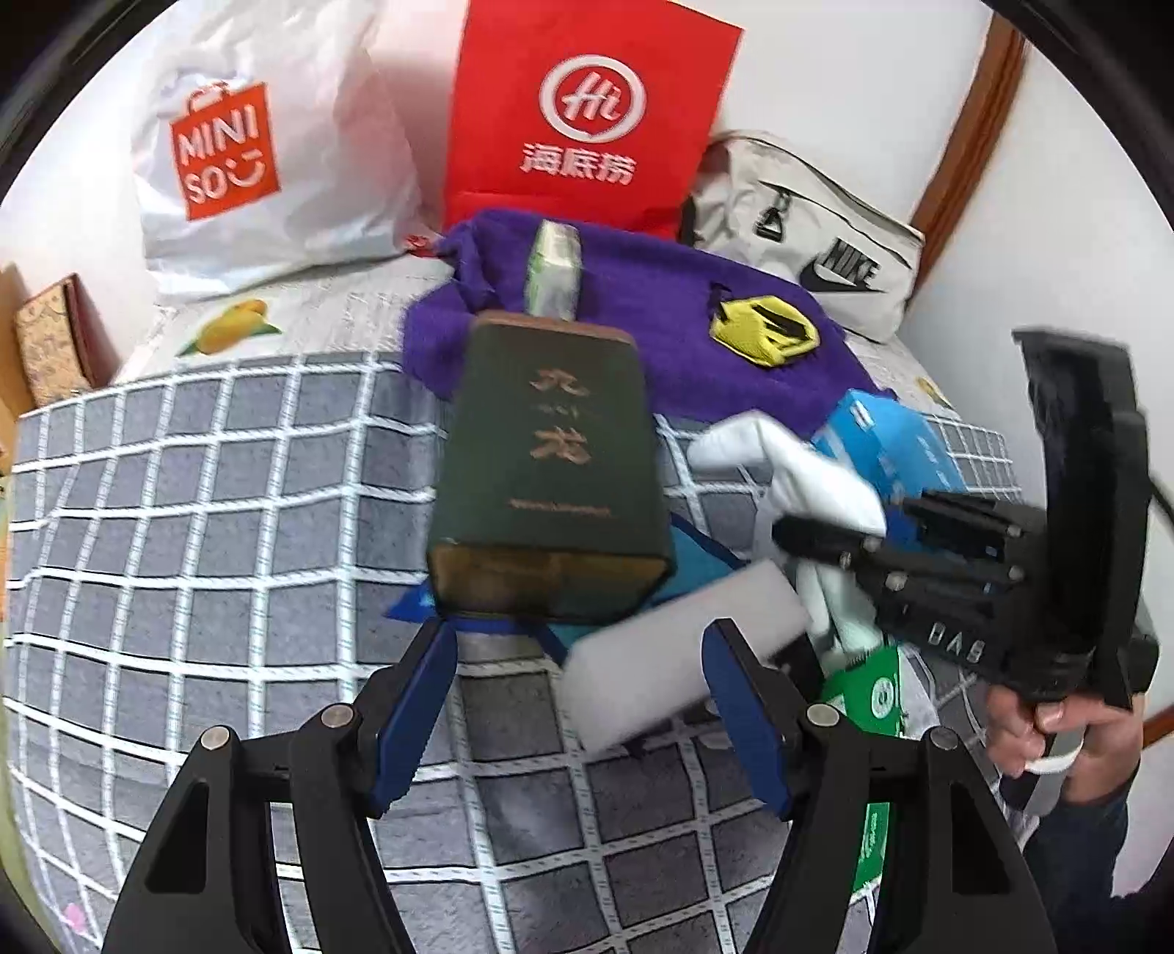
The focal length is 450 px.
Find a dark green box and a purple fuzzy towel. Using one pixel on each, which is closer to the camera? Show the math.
Dark green box: at (547, 470), depth ≈ 14.3 cm
Purple fuzzy towel: at (660, 331), depth ≈ 31.4 cm
Depths: 14.3 < 31.4
Closer: dark green box
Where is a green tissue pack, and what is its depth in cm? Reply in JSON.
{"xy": [554, 276], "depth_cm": 24.4}
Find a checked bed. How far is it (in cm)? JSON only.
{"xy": [220, 514], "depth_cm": 16.3}
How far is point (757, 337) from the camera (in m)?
0.30
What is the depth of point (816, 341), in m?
0.34
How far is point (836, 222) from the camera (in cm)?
35.6
